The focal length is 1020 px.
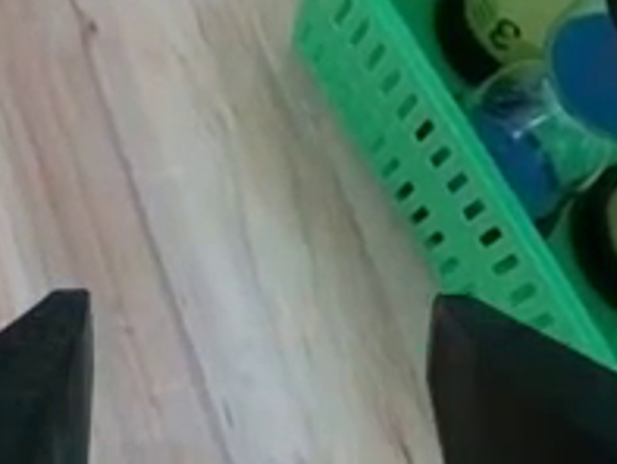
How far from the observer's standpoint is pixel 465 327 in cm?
10.0

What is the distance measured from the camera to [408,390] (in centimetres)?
26.2

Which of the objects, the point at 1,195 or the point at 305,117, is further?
the point at 305,117

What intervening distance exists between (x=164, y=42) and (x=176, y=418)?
10.0cm

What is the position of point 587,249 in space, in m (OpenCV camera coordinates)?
(0.073, 0.004, 0.287)

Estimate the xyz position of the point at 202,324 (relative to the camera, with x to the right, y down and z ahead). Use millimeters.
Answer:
(-26, 22, 248)

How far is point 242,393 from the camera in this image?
24.6 cm

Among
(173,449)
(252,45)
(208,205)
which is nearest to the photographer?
(173,449)

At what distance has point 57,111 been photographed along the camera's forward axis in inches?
9.97

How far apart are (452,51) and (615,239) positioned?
67 mm

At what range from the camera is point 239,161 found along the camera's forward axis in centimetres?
26.7

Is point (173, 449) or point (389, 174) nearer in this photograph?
point (173, 449)

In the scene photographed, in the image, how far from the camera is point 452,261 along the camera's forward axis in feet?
0.855

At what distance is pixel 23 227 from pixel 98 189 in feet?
0.070

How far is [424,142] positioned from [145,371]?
8.4 centimetres

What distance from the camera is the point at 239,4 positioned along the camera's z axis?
283 mm

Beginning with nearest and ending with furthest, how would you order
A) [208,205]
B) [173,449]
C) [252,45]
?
[173,449]
[208,205]
[252,45]

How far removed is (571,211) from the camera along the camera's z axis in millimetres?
291

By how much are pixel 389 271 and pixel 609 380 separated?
0.599 ft

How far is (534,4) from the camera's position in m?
0.272

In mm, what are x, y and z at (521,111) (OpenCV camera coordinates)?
(49, -29, 249)

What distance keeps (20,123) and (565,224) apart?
0.491 feet

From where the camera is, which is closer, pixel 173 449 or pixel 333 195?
pixel 173 449
